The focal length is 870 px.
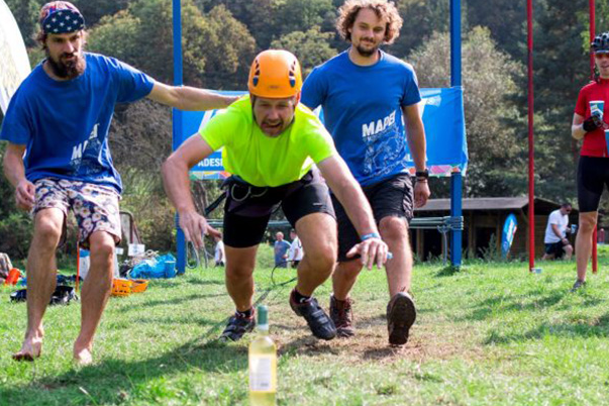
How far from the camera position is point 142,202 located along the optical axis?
47.7 meters

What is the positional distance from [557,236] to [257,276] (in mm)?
11715

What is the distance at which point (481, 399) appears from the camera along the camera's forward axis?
3.93 meters

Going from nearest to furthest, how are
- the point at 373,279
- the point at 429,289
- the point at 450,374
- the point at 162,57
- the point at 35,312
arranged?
1. the point at 450,374
2. the point at 35,312
3. the point at 429,289
4. the point at 373,279
5. the point at 162,57

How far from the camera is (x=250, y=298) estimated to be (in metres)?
6.05

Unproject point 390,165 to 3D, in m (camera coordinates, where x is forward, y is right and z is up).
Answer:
(6.18, 0.61, 0.27)

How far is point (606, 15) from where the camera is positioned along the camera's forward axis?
108ft

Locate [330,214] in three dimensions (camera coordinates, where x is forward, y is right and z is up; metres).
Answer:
(5.52, 0.17, -0.07)

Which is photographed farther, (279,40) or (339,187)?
(279,40)

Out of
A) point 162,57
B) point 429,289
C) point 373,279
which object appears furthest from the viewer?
point 162,57

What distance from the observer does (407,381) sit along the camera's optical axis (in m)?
4.32

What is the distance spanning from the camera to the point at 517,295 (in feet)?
28.3

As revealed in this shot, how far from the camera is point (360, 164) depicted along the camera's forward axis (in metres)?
6.18

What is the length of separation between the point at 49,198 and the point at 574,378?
322cm

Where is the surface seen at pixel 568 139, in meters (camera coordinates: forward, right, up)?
(51.51, 15.40, 3.68)

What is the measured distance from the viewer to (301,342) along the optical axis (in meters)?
5.76

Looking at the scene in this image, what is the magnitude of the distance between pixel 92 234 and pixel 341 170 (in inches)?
65.4

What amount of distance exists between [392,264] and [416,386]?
1.55 m

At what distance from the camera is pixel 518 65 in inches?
2341

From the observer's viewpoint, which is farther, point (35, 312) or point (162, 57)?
point (162, 57)

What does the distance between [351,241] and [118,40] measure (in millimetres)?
66935

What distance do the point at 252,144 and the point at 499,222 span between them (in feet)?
122

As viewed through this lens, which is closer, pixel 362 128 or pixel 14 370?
pixel 14 370
